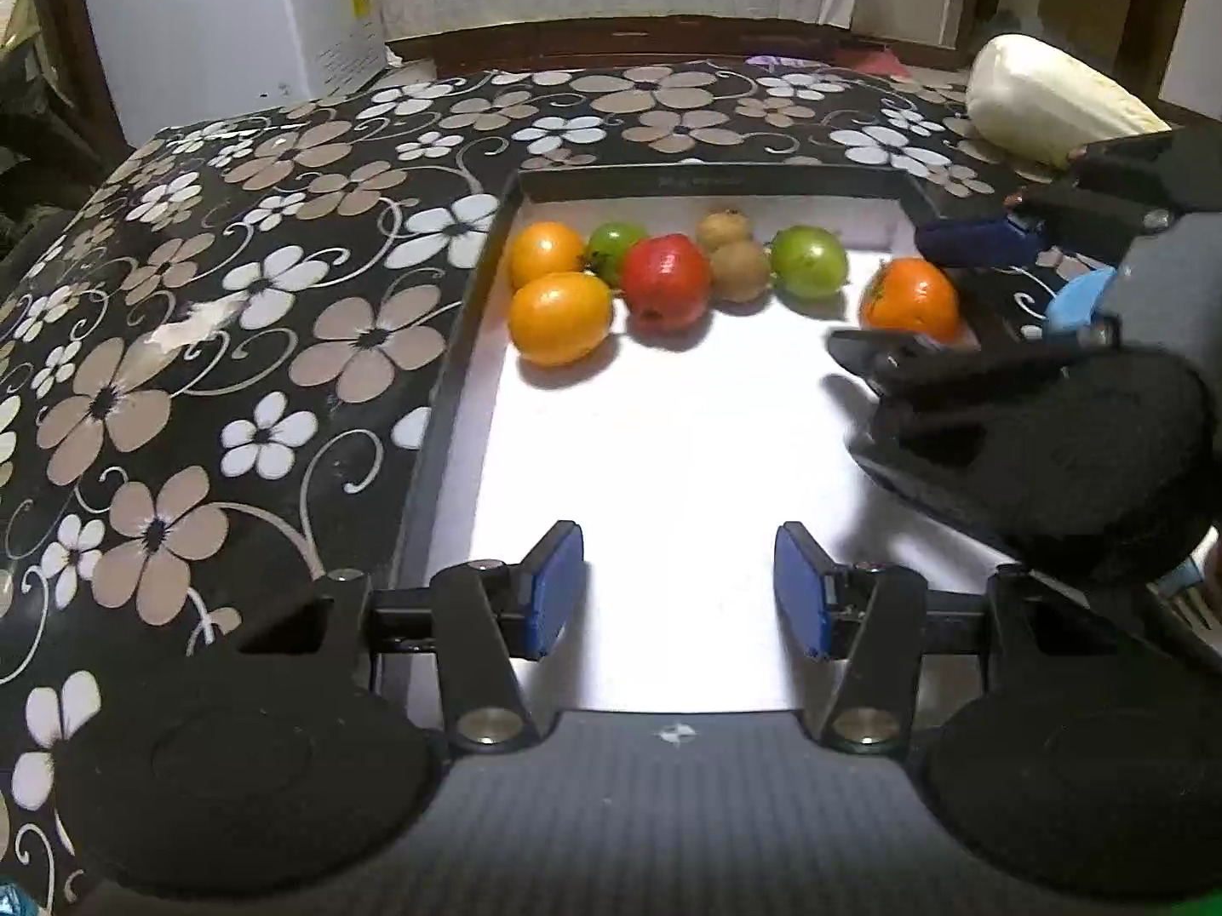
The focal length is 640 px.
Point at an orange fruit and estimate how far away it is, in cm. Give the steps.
Location: (560, 312)
Endpoints: (507, 319), (611, 319)
Span in the image = 611 - 507 = 104 px
Actual span: about 3.6 cm
Distance from the camera = focal length * actual span / span in the image = 640 * 3.6 / 104 = 22.2 cm
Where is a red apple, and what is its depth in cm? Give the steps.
Location: (664, 274)
Endpoints: (665, 235), (665, 331)
Span in the image = 331 - 235 = 96 px
Actual span: about 3.6 cm
Distance from the camera = focal length * actual span / span in the image = 640 * 3.6 / 96 = 24.0 cm
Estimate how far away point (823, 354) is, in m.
0.24
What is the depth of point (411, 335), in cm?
24.7
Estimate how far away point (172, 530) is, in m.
0.18
